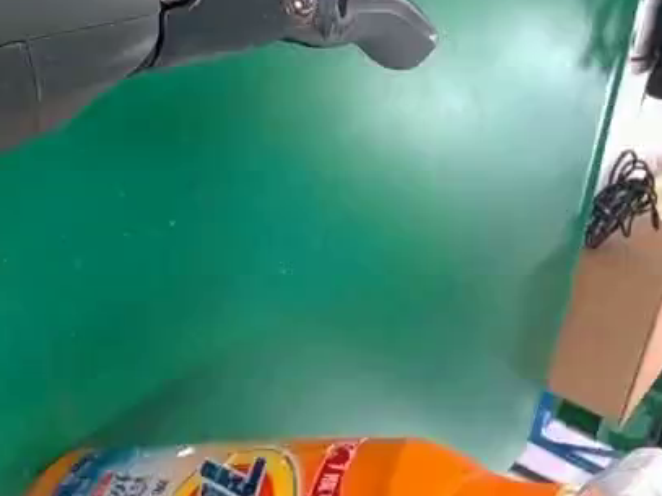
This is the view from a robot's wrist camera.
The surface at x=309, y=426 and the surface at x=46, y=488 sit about 24.6cm from each other.
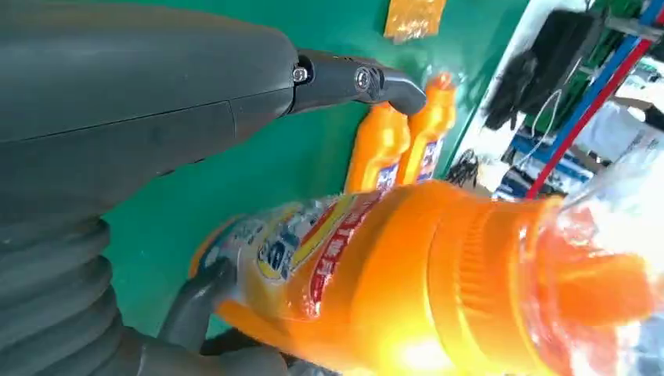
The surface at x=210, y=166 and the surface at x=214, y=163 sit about 0.5cm from each other.
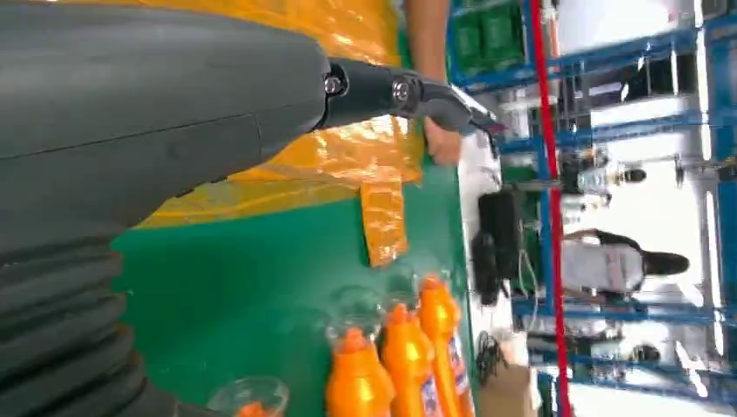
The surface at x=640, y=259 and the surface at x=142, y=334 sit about 245.7cm from each other.
